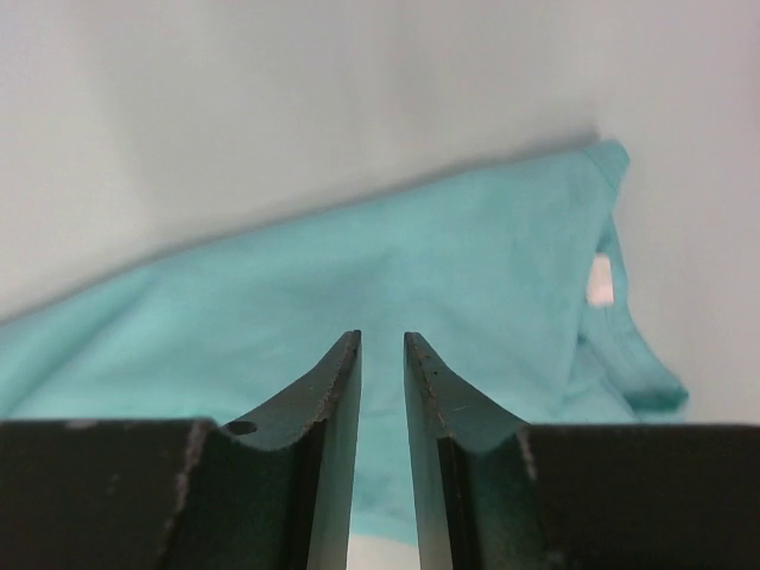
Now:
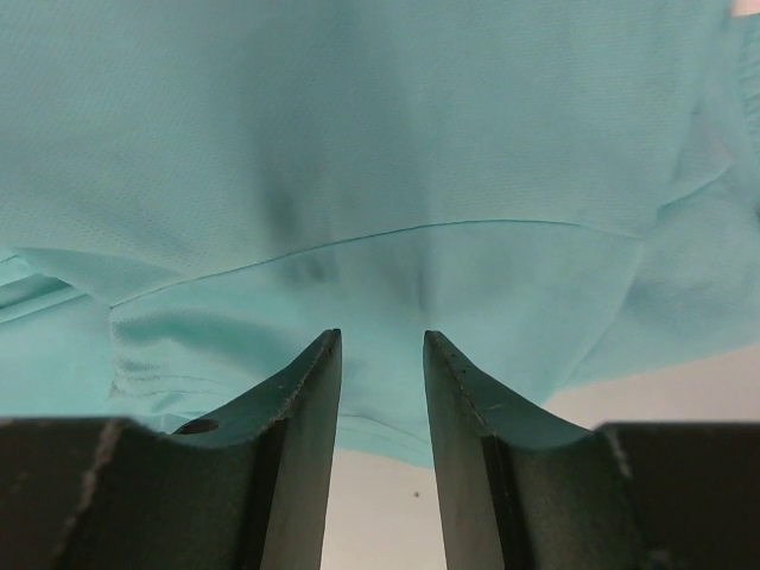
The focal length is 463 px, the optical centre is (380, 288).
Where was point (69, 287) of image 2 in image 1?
hidden
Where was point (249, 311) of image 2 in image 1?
hidden
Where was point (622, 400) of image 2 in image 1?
hidden
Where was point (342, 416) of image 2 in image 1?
[379, 516]
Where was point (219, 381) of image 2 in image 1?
hidden
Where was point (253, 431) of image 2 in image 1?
on the gripper
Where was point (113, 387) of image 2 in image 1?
hidden
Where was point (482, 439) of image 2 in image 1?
on the gripper
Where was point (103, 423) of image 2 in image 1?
on the gripper
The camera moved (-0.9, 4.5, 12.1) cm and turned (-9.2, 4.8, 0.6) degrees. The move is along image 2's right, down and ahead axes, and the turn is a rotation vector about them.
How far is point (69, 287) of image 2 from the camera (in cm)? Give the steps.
Match in image 1: hidden, so can't triangulate
Depth ~ 17.9 cm
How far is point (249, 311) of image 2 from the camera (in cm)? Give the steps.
Match in image 1: hidden, so can't triangulate
Depth ~ 18.2 cm
